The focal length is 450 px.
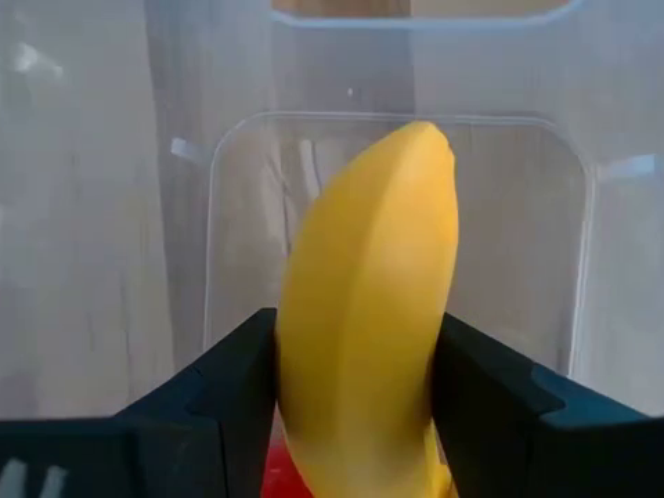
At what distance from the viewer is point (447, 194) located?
86 mm

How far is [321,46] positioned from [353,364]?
4.14 inches

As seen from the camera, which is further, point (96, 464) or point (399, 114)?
point (399, 114)

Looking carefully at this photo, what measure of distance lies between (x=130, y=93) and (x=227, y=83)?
34mm

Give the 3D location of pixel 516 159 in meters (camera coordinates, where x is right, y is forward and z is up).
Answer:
(0.056, 0.140, 0.027)

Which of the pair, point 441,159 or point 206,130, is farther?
point 206,130

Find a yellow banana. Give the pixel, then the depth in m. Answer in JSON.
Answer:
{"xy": [372, 263], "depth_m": 0.078}

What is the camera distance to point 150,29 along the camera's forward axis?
5.72 inches

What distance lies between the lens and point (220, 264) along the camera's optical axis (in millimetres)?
148

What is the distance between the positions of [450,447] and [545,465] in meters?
0.03

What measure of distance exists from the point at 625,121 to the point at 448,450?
0.367 feet

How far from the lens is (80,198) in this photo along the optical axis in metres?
0.15

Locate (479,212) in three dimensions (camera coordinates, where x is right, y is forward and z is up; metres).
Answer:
(0.045, 0.141, 0.011)

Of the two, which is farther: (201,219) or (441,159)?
(201,219)

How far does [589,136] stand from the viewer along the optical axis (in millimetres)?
138

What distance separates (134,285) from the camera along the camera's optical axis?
0.15m

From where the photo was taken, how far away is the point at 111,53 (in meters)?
0.15

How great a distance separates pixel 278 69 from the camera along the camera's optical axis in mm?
143
